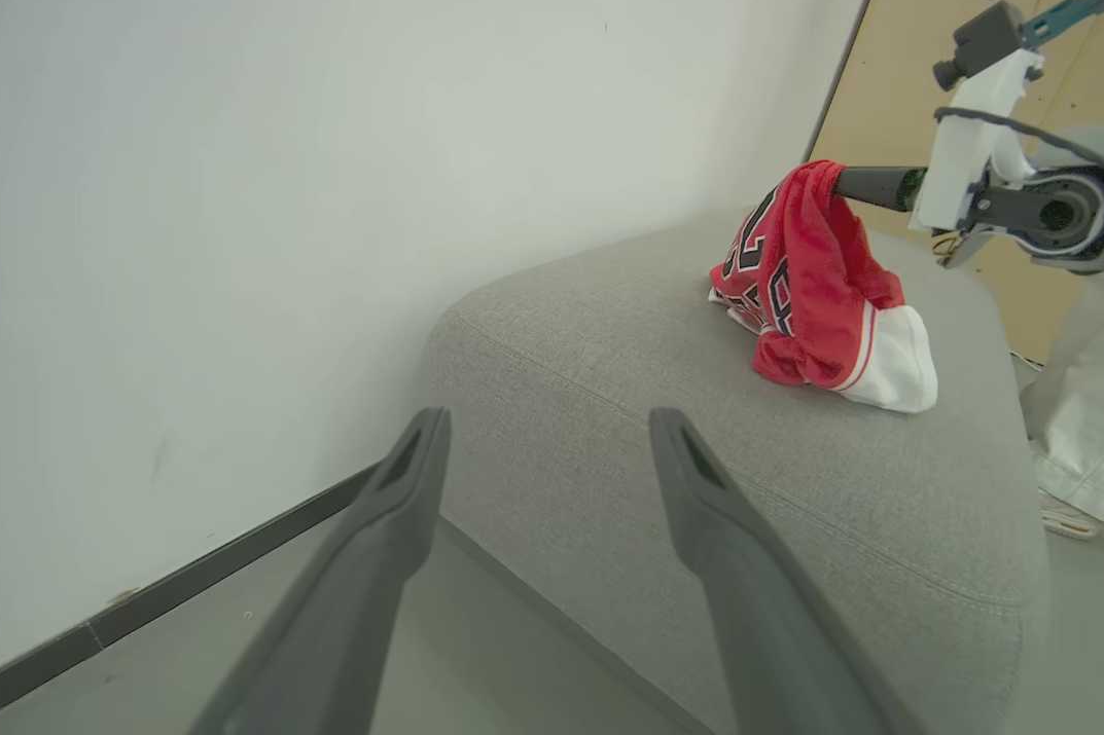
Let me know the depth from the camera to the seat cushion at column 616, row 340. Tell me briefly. 0.430 m from the camera.
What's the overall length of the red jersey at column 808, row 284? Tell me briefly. Approximately 0.165 m.
